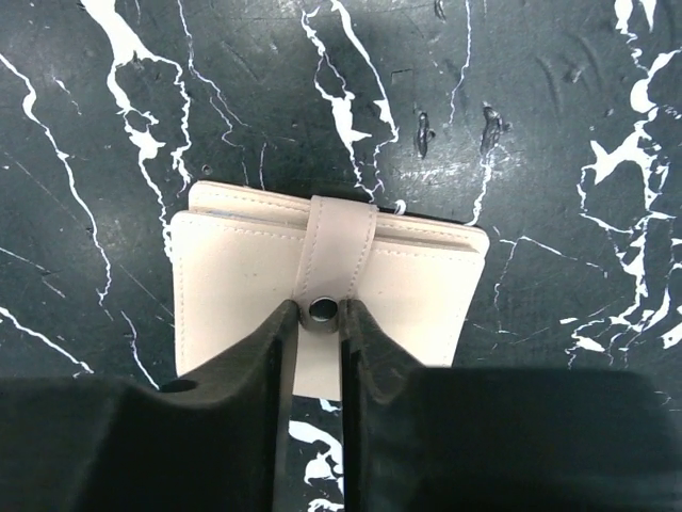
Q1. Locate the metal snap and estimate the distance from the camera (centimetres).
A1. x=320, y=309, 15 cm

Q2. small cream folding wallet visible? Reply YES or NO.
A2. YES

